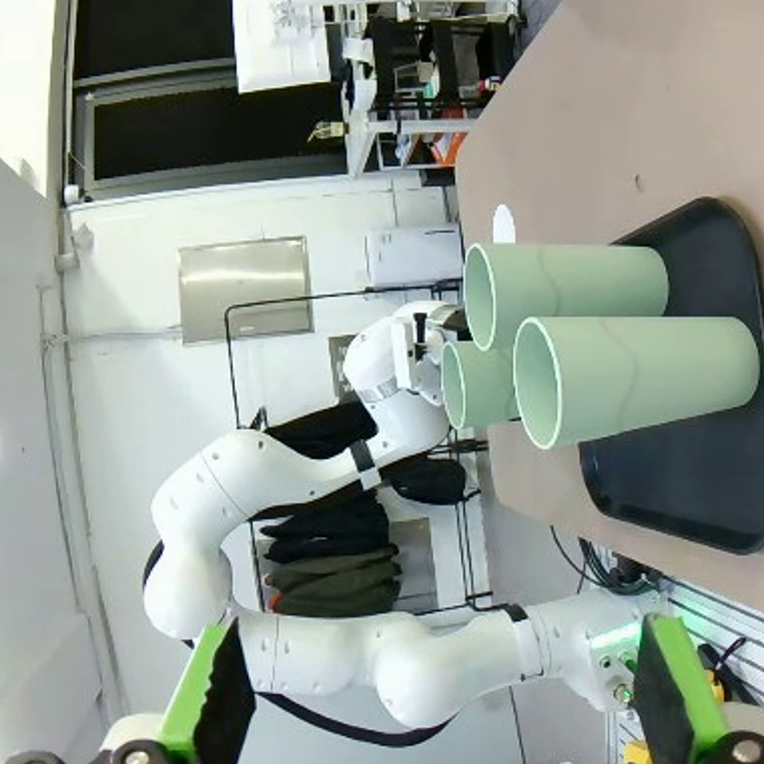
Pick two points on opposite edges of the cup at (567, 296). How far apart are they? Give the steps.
Physical span ≈ 16.9 cm
Edges: (466, 296), (666, 296)
Span in the image = 666 − 466 = 200 px
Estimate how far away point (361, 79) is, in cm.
284.5
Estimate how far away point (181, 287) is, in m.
4.037
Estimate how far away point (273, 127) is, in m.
4.168
